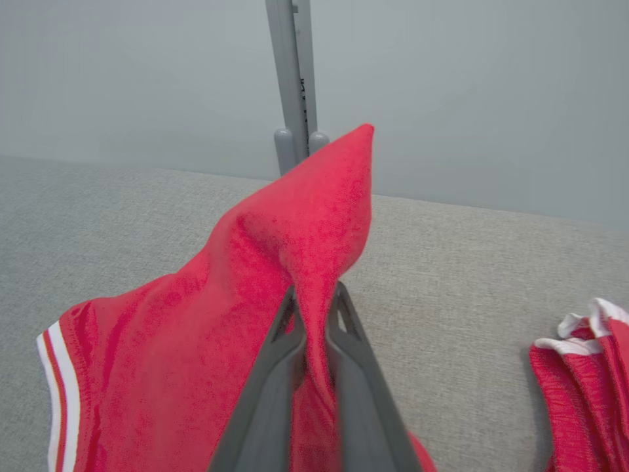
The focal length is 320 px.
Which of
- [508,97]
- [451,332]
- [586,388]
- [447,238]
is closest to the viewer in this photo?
[586,388]

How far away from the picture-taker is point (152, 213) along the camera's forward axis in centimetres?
31.3

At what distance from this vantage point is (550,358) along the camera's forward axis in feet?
0.647

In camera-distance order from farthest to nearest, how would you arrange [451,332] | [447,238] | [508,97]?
1. [508,97]
2. [447,238]
3. [451,332]

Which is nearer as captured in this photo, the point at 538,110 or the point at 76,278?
the point at 76,278

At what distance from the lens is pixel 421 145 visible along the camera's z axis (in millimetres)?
587

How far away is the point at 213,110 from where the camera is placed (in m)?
0.629

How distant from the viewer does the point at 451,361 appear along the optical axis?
0.210 metres

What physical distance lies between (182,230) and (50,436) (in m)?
0.170

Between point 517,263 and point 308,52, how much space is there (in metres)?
0.429

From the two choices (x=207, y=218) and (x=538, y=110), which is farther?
(x=538, y=110)

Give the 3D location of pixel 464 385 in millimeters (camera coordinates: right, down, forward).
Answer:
(92, 92, 201)

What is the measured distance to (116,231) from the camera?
295 mm

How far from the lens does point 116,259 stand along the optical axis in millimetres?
270

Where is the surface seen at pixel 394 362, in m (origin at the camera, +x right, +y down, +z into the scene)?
(0.051, 0.081, 0.210)

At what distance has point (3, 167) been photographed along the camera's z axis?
0.401 metres

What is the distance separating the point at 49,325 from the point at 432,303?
0.279 meters

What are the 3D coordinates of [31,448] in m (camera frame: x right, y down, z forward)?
(-0.165, 0.124, 0.178)

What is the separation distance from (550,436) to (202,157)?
735 millimetres

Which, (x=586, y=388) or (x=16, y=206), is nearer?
(x=586, y=388)

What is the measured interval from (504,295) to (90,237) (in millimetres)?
351

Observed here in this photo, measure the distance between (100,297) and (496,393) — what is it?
0.927 feet

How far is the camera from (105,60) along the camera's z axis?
0.596 meters
